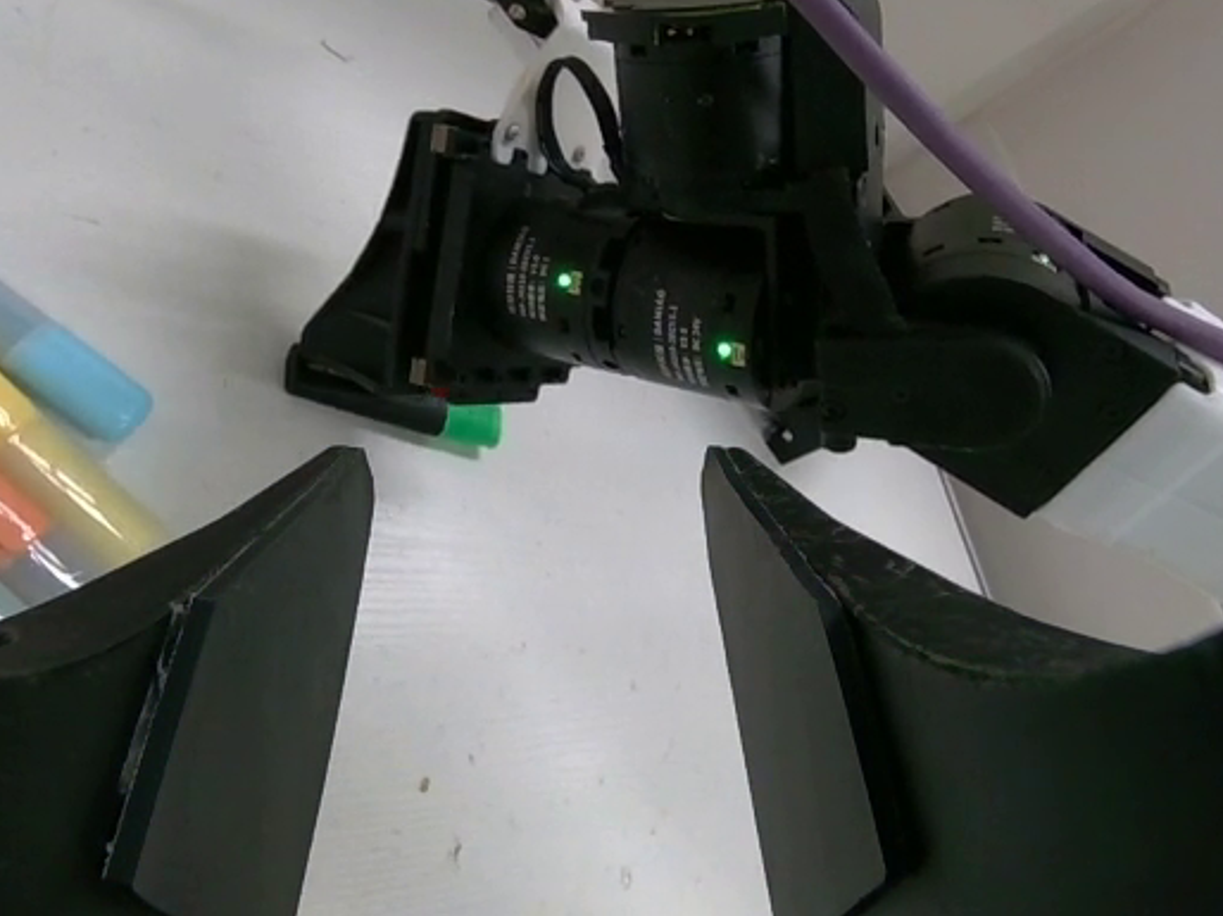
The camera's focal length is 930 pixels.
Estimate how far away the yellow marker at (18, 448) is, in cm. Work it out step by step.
True span ≈ 2.0 cm
Edge pixels: (1, 468), (45, 419)
Apparent span = √((45 - 1)² + (468 - 419)²) = 66 px
Distance = focal length × true span / apparent span = 930 × 2.0 / 66 = 28.2 cm
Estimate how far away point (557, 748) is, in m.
0.40
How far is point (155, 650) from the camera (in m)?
0.07
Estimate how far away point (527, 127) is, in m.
0.32
